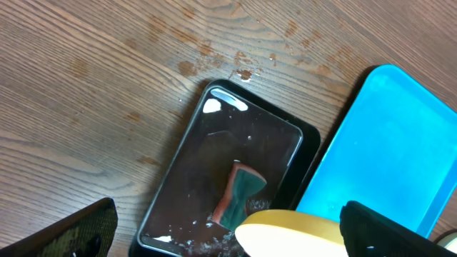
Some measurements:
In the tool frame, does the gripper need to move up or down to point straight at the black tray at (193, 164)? down
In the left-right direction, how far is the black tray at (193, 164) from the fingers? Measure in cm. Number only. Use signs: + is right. -5.1
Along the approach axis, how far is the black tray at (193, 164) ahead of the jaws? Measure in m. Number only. 0.206
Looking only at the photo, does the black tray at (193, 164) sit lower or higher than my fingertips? higher
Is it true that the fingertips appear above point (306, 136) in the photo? no
